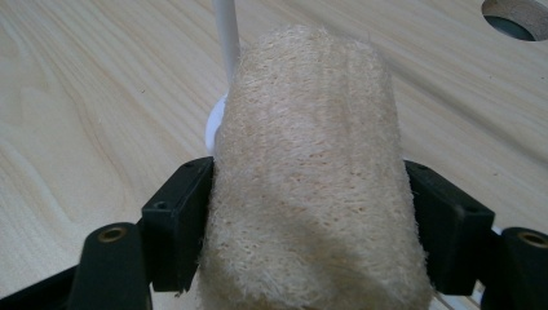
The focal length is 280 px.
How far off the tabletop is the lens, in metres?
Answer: 0.131
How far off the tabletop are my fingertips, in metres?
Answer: 0.028
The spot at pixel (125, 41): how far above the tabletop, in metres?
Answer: 0.000
